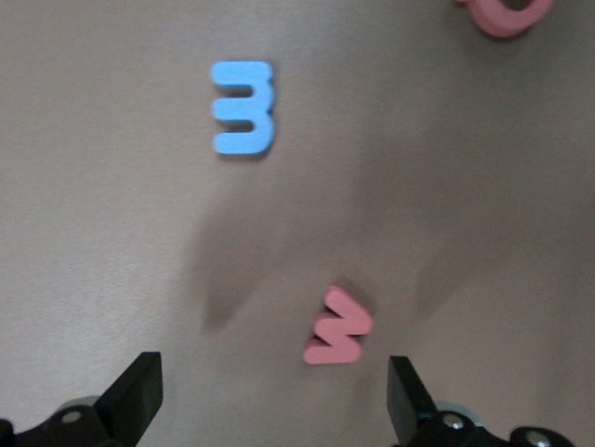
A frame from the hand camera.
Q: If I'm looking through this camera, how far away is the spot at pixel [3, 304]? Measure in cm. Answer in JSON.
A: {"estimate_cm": 17.0}
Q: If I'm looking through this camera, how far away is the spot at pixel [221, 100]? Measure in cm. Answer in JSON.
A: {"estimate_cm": 15.6}
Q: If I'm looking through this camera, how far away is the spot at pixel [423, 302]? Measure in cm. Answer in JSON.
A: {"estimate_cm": 17.7}
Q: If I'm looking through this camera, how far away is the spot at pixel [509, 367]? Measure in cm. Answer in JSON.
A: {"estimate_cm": 18.3}
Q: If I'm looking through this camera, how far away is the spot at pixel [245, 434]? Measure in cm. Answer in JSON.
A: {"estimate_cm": 18.3}
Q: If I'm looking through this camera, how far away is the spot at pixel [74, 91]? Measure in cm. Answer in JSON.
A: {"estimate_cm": 15.9}
